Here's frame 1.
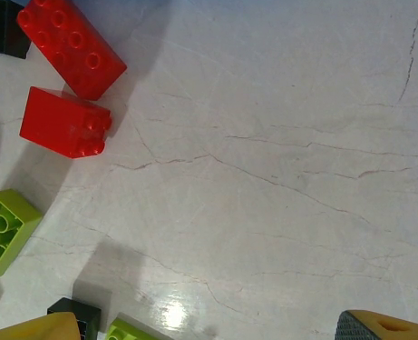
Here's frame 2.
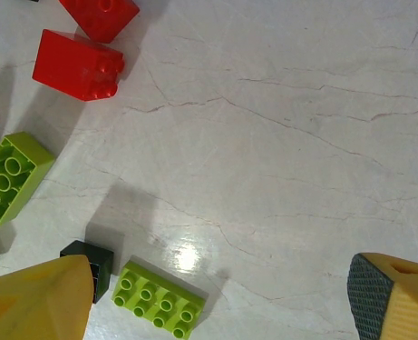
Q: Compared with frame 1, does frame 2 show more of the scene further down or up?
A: Down
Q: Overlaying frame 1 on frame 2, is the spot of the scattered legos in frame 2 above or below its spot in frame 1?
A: Above
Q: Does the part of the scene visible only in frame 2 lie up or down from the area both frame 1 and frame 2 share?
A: Down
